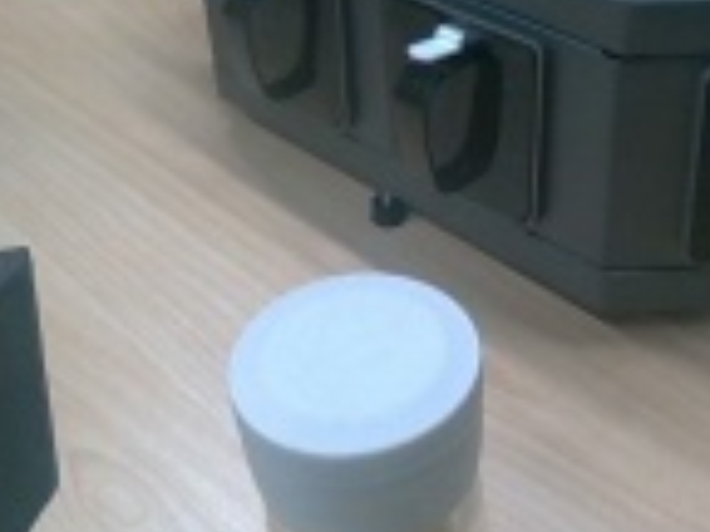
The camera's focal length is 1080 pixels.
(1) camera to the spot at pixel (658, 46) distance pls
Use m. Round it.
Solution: 0.35
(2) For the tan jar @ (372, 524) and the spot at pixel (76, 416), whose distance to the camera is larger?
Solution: spot at pixel (76, 416)
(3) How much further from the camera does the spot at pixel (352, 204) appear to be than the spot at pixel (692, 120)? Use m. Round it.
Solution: 0.17
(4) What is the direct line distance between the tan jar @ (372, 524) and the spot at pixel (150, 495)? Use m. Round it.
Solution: 0.19
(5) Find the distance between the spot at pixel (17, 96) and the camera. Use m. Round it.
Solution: 0.67
